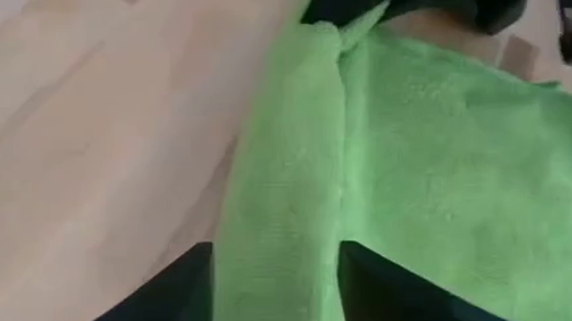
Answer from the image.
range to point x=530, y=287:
0.187 meters
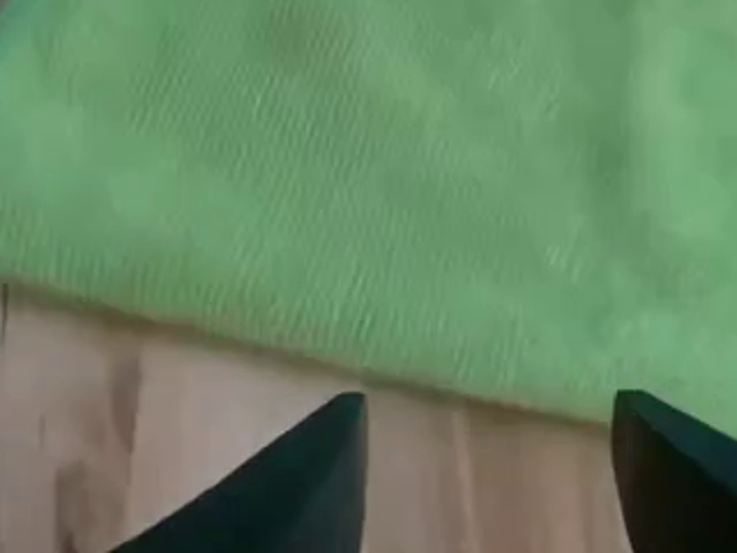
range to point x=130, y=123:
0.169 meters
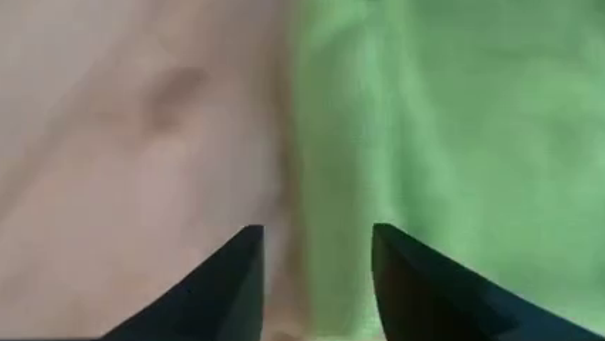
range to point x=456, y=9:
0.227 meters
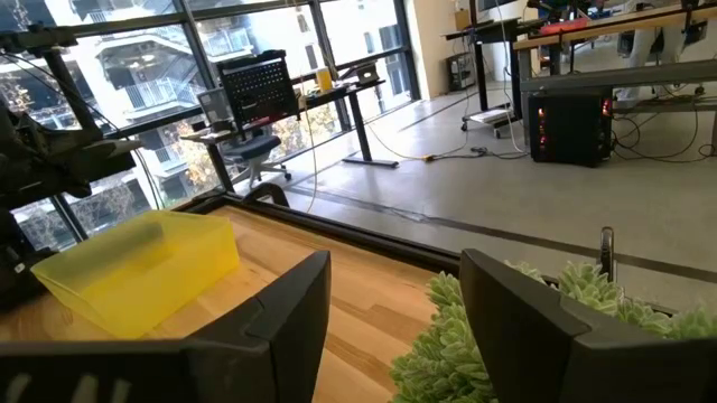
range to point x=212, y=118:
2.080 meters
